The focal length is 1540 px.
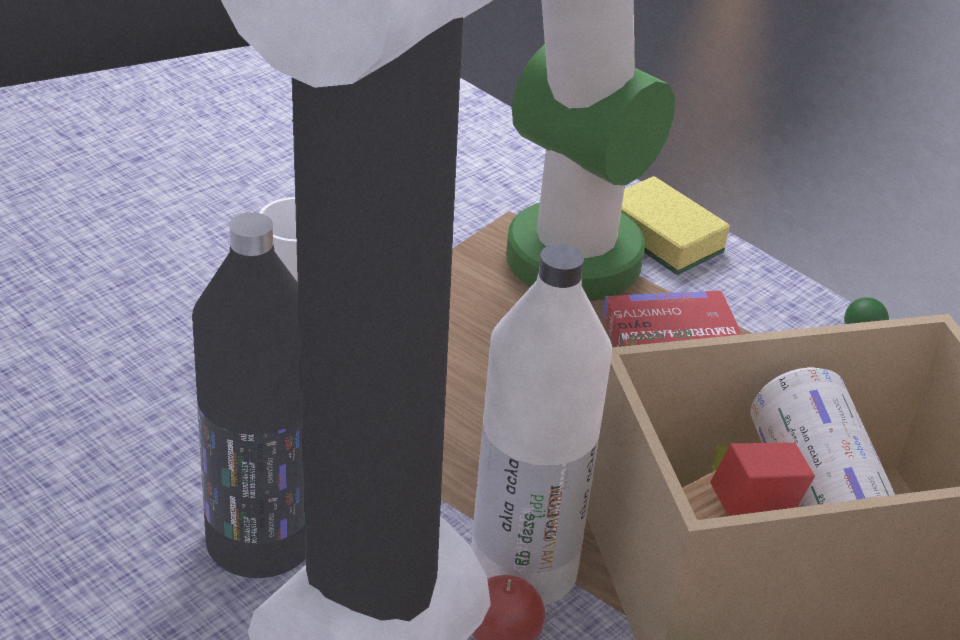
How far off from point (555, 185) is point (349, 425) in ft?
2.271

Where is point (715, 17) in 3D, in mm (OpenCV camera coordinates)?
(541, -695, 3531)

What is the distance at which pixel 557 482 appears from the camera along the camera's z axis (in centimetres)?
113.3

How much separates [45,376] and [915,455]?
77.6 centimetres

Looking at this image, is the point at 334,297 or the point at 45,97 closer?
the point at 334,297

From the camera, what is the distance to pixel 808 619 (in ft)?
3.779

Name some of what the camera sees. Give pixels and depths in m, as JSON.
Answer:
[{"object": "sponge", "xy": [674, 225], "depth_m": 1.588}, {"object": "bottle", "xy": [250, 407], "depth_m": 1.109}]

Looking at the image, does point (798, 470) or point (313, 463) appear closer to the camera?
point (313, 463)

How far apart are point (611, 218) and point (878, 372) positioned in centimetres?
34.2

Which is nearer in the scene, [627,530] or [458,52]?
[458,52]

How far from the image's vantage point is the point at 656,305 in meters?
1.496

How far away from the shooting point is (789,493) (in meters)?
1.140

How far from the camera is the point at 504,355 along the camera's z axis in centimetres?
108.4

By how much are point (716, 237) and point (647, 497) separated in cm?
51.8

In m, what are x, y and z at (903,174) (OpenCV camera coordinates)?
(0.840, -0.288, 3.048)

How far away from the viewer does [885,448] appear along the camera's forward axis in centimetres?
134.7

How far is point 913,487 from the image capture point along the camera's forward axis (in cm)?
134.1

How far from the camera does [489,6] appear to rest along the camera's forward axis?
3.497 meters
